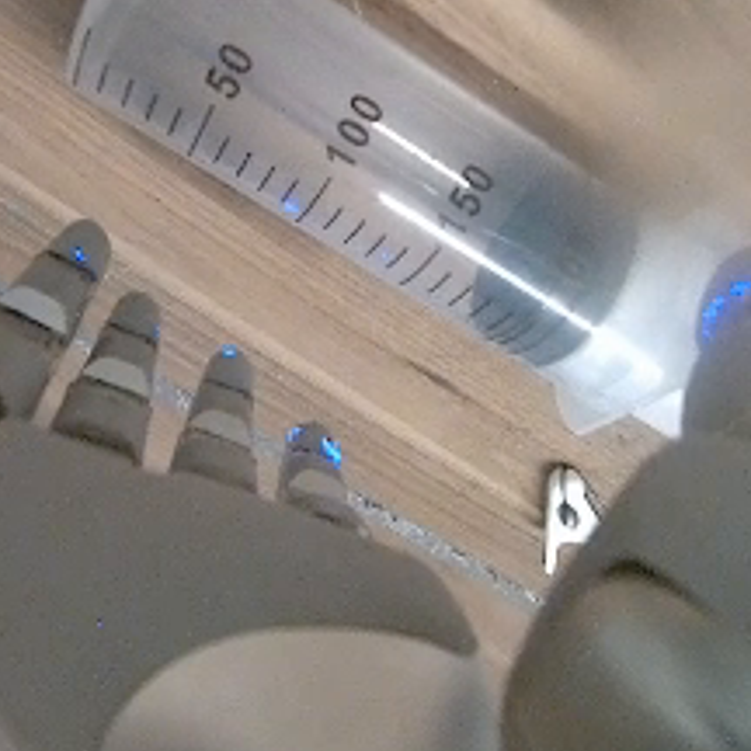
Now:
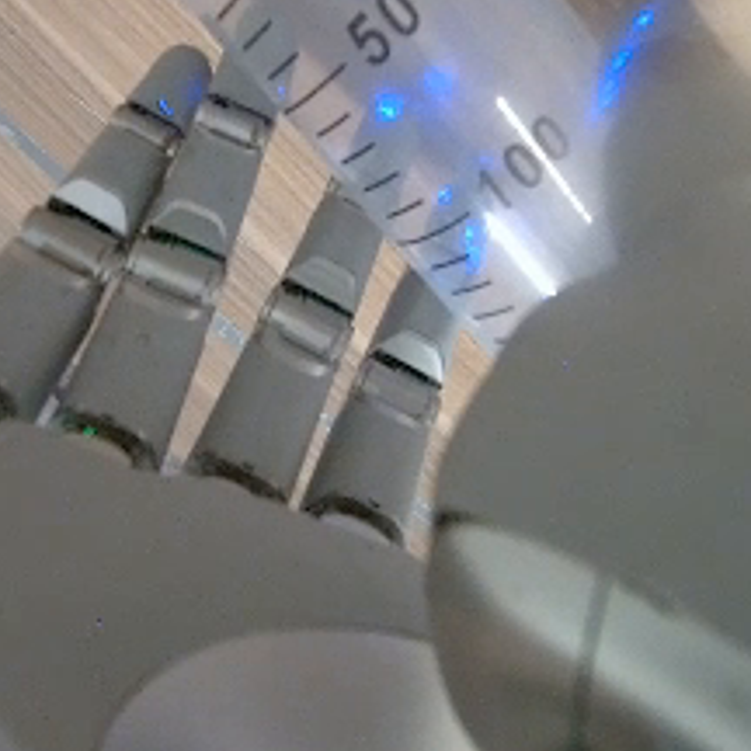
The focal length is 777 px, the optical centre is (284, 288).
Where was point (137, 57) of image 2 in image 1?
[10, 122]
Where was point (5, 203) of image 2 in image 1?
out of view
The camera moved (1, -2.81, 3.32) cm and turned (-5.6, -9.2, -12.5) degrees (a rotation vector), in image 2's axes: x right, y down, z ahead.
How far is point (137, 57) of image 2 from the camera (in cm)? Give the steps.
Same point in image 1: (10, 122)
Lens distortion: small, but non-square pixels can throw off triangulation
Depth ≈ 23.7 cm
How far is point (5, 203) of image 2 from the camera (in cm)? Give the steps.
Same point in image 1: out of view, so can't triangulate
Depth ≈ 40.6 cm
